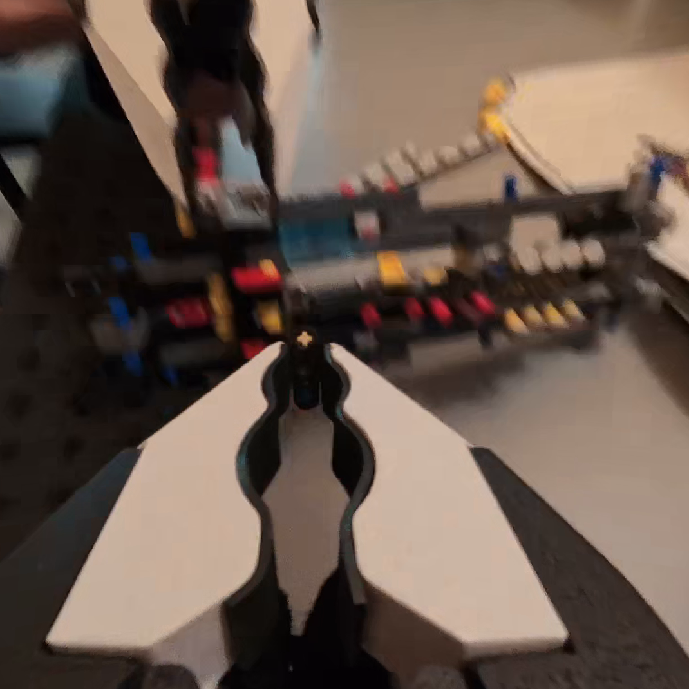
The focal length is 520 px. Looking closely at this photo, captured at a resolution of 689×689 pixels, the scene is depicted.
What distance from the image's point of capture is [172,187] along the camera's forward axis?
0.17 metres

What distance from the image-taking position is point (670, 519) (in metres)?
0.20

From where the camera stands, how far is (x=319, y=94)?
365 millimetres

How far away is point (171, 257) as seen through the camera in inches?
6.70

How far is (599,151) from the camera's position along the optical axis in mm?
330

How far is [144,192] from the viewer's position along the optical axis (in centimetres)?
27.1

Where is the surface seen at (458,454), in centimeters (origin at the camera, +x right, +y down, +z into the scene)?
(2.0, 2.1, 9.3)

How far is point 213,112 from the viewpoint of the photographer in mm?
251

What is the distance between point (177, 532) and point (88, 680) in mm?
23

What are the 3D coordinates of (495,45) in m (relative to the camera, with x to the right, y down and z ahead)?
(0.103, -0.208, 0.406)

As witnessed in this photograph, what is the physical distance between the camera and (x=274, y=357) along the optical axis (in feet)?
0.41

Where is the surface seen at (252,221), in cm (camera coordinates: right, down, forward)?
(-3.0, -3.7, 16.7)

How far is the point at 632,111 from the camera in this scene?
356 millimetres
